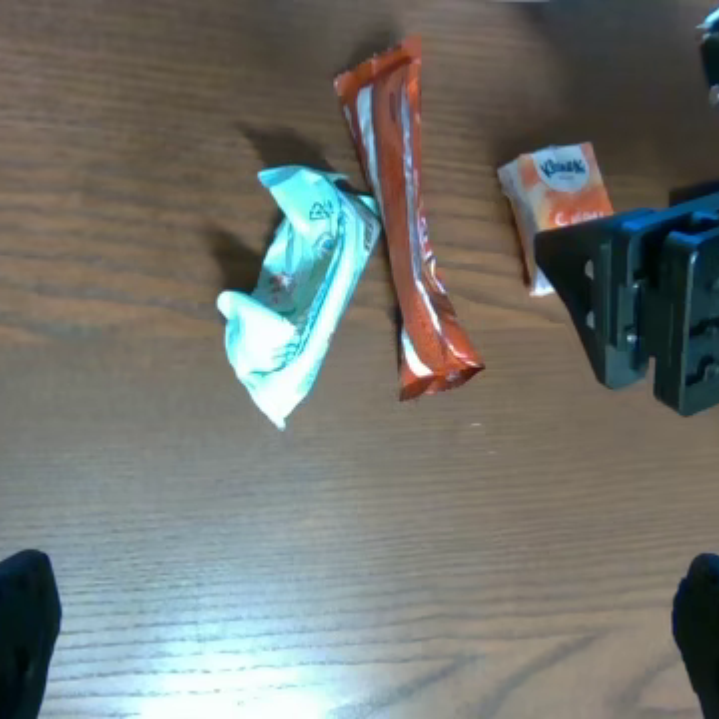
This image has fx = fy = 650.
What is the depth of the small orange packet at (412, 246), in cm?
33.0
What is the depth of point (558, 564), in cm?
37.2
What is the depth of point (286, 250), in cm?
30.8
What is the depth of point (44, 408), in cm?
30.1
